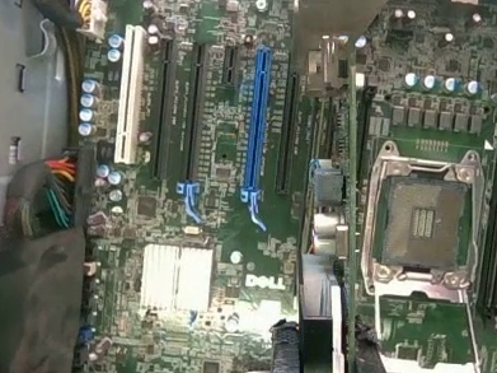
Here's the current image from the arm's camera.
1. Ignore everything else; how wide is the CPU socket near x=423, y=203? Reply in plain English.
To grasp the CPU socket near x=423, y=203, the gripper must open about 0.076 m.
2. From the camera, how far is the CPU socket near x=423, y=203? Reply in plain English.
From the viewpoint of this photo, the CPU socket near x=423, y=203 is 0.332 m away.
